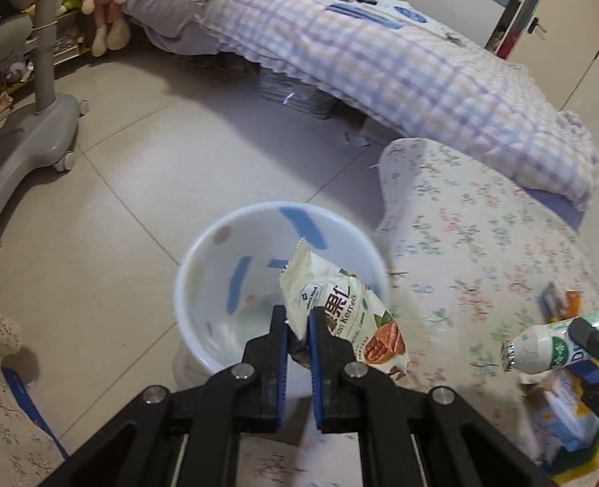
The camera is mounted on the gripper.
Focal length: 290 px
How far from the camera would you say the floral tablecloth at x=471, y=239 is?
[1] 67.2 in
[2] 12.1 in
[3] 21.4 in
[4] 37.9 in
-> [2]
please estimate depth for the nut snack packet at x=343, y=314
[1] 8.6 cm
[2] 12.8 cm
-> [2]
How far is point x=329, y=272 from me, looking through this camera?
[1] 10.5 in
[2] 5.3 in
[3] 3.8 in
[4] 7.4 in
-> [2]
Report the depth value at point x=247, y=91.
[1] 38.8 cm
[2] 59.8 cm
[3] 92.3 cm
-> [3]
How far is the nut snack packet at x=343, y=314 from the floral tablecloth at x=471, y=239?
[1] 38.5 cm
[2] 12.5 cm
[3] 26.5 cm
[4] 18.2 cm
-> [3]
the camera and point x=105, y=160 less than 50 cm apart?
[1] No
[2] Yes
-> [1]
